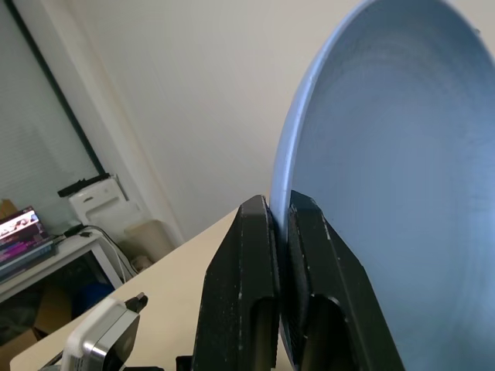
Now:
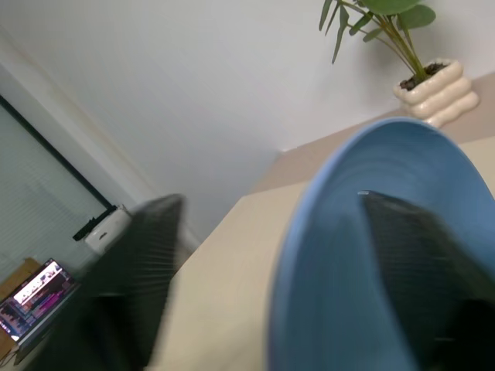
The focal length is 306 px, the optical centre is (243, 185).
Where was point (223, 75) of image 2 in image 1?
[259, 79]
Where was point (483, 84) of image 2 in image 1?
out of view
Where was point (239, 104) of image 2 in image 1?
[266, 112]
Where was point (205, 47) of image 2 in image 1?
[251, 48]
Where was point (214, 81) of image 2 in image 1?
[249, 83]
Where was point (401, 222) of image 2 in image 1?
on the gripper
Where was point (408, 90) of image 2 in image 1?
hidden
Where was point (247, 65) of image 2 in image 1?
[286, 77]
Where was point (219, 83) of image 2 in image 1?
[253, 85]
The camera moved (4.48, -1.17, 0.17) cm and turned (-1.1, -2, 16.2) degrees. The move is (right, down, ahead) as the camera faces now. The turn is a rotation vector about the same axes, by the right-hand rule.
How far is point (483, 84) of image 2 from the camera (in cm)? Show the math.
Same point in image 1: out of view, so can't triangulate
Estimated depth ~ 49.9 cm
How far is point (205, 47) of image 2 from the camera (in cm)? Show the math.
Same point in image 1: (251, 48)
Lens distortion: small
Without the rotation = (251, 48) rotated by (1.1, 2, -16.2) degrees = (222, 43)
Parallax in x = 222 - 205 = 17 px
Pixels from centre = 222 - 243 = -21 px
Depth = (focal length * move right - pixels from centre * move ahead) / parallax = (306 * 4.48 - (-21) * 0.17) / 17 = (1370.88 - (-3.57)) / 17 = 1374.45 / 17 = 80.9 cm
